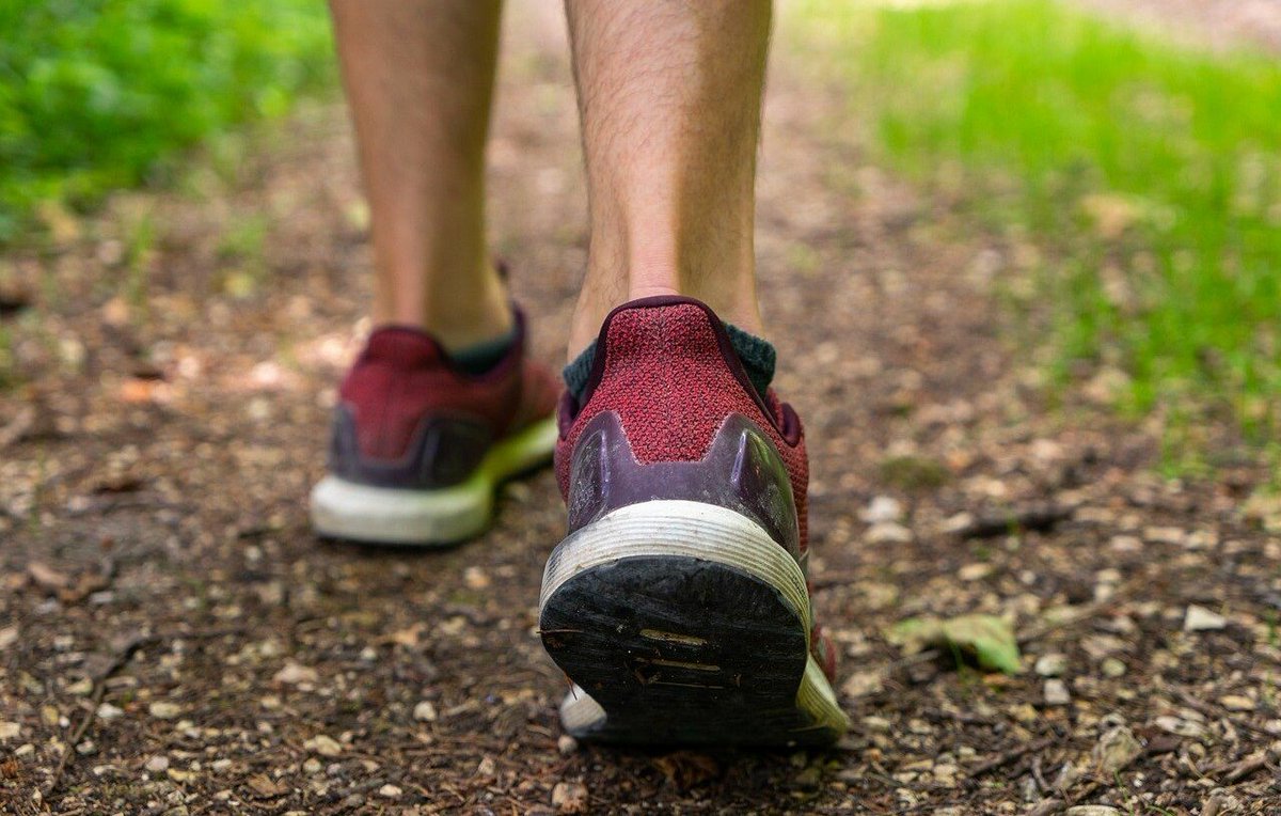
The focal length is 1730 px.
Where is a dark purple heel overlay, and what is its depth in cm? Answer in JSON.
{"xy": [699, 481], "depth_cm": 56.5}
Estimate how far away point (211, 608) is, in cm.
77.1
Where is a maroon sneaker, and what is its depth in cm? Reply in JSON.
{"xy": [685, 547], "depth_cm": 54.4}
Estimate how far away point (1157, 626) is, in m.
0.74
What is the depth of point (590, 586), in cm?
54.9
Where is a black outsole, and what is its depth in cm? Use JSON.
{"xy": [683, 654], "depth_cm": 55.9}
